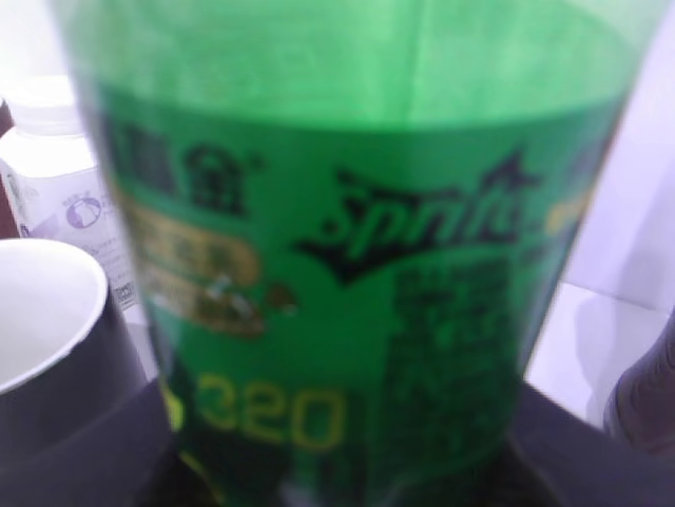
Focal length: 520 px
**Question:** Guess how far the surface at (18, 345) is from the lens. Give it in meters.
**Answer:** Its depth is about 0.204 meters.

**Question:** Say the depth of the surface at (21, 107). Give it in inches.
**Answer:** Roughly 9.4 inches.

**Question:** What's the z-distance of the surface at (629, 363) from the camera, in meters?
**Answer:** Estimated at 0.256 meters.

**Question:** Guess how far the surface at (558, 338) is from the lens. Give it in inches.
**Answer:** The depth is 10.6 inches.

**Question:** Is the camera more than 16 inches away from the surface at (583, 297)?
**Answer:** No

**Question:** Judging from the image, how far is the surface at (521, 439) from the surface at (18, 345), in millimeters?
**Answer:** They're about 202 millimeters apart.

